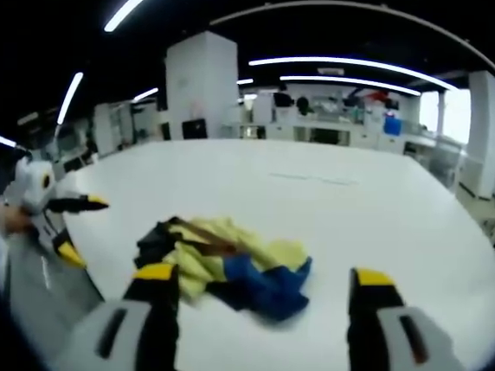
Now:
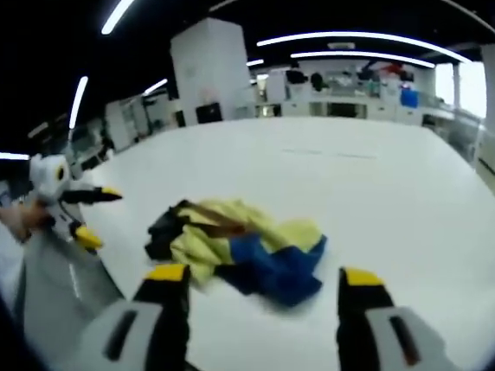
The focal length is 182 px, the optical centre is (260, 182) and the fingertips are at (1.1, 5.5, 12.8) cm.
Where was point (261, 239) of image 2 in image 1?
[251, 258]
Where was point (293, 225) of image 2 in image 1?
[282, 245]
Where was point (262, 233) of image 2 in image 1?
[252, 253]
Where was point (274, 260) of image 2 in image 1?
[265, 278]
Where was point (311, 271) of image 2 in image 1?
[297, 289]
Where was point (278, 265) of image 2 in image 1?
[269, 282]
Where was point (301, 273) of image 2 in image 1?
[289, 291]
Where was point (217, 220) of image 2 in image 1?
[208, 238]
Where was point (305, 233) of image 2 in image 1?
[293, 254]
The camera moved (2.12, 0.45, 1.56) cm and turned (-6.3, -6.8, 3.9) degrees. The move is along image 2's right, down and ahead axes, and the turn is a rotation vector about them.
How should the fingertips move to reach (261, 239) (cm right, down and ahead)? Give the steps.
In image 1: (251, 258)
Lens distortion: small
Corrected for the turn = (251, 258) rotated by (6.3, 6.8, -3.9) degrees = (277, 235)
Parallax in x = 277 − 261 = 16 px
Pixels from centre = 277 − 260 = 17 px
Depth = (focal length × move right − pixels from centre × move ahead) ÷ parallax = (182 × 2.12 − 17 × 1.56) ÷ 16 = (385.84 − 26.52) ÷ 16 = 359.32 ÷ 16 = 22.5 cm
Right of the camera ≈ 0.1 cm
Down from the camera ≈ 7.3 cm
From the fingertips = (right, down, depth) − fingertips = (0.1, 7.3, 22.5) − (1.1, 5.5, 12.8) = (-1.0, 1.8, 9.7) cm
If I closed now, would that point be between the fingertips? no
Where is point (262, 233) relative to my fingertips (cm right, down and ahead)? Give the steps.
In image 1: (252, 253)
Lens distortion: too large to triangulate
Depth ≈ 22.8 cm
Right of the camera ≈ 0.3 cm
Down from the camera ≈ 6.7 cm
From the fingertips = (right, down, depth) − fingertips = (0.3, 6.7, 22.8) − (1.1, 5.5, 12.8) = (-0.8, 1.2, 10.0) cm
If I closed now, would that point be between the fingertips? no
